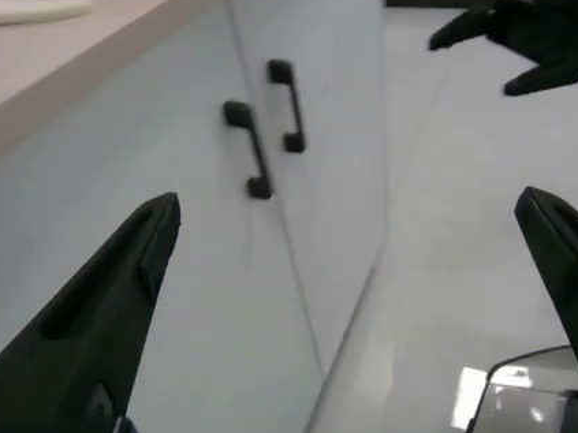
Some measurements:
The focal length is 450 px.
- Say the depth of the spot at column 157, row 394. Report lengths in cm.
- ~36 cm
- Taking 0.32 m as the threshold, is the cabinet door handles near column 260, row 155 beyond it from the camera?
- yes
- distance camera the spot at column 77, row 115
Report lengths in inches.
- ~10 in
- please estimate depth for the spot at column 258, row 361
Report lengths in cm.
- ~52 cm
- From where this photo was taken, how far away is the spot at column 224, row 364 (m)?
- ~0.45 m
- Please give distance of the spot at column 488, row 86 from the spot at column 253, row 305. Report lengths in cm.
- ~154 cm
